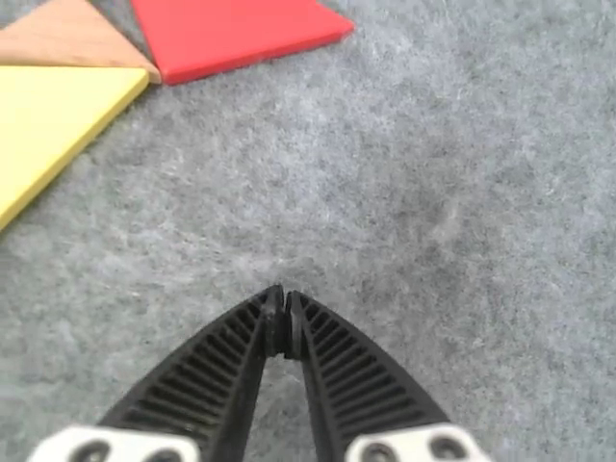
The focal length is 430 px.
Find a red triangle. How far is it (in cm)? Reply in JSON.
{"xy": [232, 33], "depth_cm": 14.0}
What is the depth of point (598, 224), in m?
0.183
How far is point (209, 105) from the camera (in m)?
0.143
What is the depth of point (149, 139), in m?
0.136
